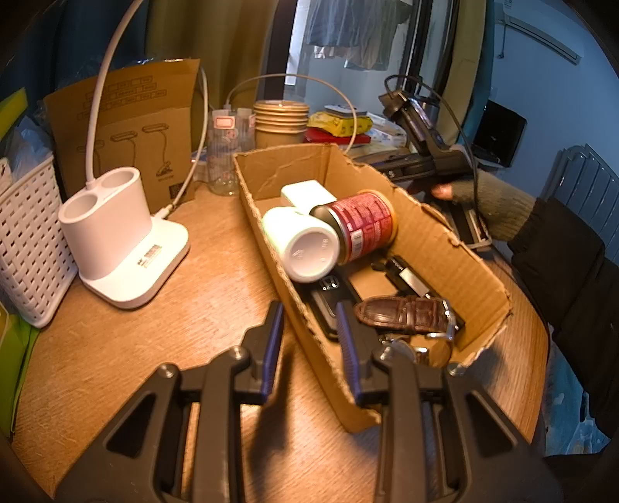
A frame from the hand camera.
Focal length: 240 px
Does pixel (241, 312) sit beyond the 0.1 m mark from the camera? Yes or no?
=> yes
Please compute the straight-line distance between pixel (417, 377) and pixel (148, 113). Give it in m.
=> About 0.285 m apart.
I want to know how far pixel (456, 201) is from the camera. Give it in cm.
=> About 22.7 cm from the camera.
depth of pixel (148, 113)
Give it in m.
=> I'd say 0.167 m.
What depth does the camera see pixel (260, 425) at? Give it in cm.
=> Looks like 10.7 cm.
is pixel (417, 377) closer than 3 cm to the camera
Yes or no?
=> no
